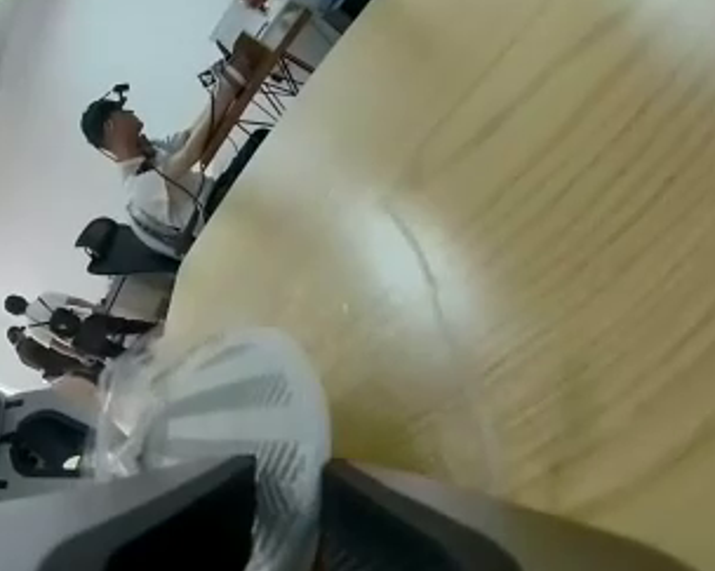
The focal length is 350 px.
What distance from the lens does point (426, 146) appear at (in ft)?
0.59

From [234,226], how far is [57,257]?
173.56 inches

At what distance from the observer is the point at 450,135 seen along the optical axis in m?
0.17

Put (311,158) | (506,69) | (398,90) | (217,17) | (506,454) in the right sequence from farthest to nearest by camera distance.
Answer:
(217,17), (311,158), (398,90), (506,69), (506,454)

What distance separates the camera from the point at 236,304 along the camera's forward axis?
0.943 feet

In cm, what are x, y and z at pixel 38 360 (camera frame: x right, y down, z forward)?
(-309.9, 76.0, 260.9)

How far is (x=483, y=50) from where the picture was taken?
176 mm

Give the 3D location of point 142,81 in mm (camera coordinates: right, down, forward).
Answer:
(-1825, -1835, 2504)

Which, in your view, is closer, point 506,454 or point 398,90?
point 506,454

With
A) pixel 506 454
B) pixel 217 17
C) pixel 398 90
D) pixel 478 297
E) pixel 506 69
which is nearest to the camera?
pixel 506 454

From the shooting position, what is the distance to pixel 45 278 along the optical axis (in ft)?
11.04

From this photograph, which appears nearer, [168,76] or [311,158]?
[311,158]

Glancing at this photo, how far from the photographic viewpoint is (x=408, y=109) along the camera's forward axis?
21.1cm

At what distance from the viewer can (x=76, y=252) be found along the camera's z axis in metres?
3.29

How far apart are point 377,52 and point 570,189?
0.26 metres

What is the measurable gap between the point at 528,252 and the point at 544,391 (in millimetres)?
45

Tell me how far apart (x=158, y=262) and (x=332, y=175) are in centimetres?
166.7

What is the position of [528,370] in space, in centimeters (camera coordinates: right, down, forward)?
(5.0, 2.4, 10.0)

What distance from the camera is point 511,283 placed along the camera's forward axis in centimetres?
11.5

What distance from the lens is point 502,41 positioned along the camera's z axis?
0.549 ft

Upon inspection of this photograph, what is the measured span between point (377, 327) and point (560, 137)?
104 millimetres

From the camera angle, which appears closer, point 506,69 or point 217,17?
point 506,69
